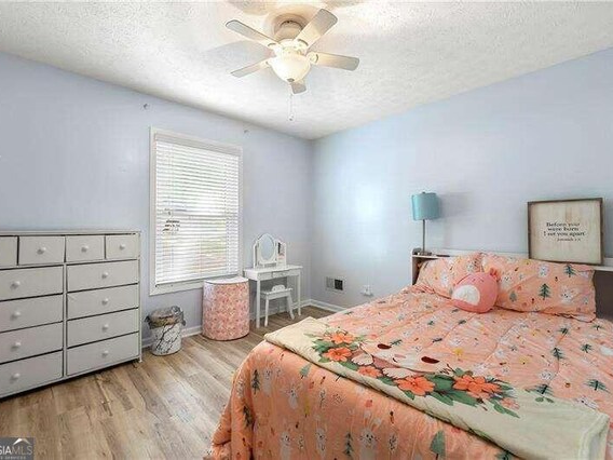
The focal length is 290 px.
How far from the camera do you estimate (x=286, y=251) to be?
4.20 m

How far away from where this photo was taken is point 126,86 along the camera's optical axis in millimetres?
2858

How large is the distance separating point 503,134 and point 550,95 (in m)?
0.43

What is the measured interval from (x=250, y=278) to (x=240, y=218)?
2.48ft

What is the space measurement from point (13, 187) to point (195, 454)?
240cm

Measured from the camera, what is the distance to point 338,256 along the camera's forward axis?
4183 mm

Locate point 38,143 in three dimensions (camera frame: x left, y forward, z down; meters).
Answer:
(2.19, 2.45, -0.71)

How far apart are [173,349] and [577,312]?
10.8ft

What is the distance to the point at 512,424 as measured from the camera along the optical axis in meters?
0.86

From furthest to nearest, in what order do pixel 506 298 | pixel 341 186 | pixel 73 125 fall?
pixel 341 186, pixel 73 125, pixel 506 298

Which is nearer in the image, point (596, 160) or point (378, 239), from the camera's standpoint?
point (596, 160)

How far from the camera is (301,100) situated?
3.13m

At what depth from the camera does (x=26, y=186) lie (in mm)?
2396

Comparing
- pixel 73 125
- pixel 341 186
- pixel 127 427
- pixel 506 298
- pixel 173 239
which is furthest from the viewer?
pixel 341 186

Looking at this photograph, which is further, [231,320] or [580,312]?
[231,320]

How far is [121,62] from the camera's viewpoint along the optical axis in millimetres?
2422

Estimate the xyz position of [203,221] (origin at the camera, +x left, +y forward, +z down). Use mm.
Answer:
(1192, 3446, -94)

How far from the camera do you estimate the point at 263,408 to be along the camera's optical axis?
1434 mm

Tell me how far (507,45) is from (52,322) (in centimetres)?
395

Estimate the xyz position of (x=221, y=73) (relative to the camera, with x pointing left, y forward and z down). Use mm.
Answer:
(736, 2587, -1360)

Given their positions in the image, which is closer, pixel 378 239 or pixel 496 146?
pixel 496 146

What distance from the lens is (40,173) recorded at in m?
2.46

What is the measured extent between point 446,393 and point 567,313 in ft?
5.35
